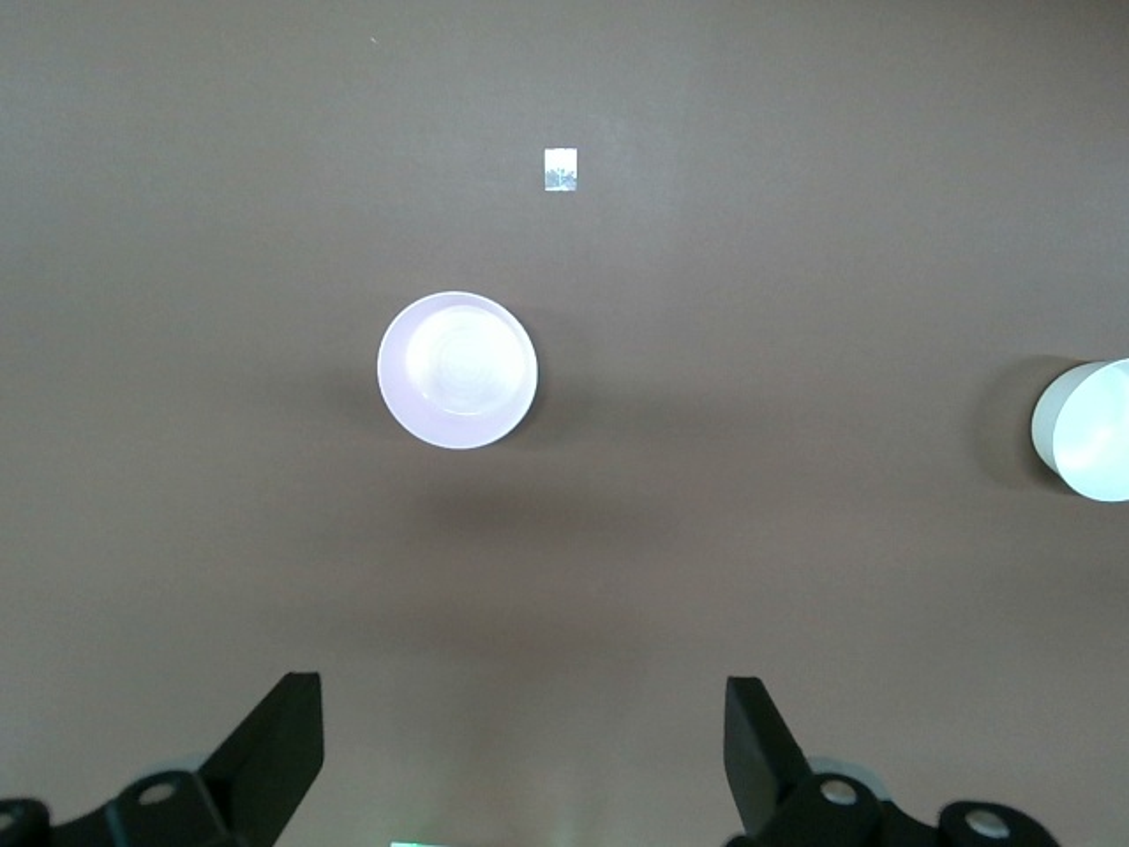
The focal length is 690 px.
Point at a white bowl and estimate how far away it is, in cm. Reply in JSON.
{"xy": [1091, 429], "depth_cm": 55.1}
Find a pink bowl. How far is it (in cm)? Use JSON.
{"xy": [457, 371], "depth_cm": 55.8}
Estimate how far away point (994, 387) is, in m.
0.568
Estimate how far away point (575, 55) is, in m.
0.499
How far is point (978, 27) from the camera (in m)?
0.499
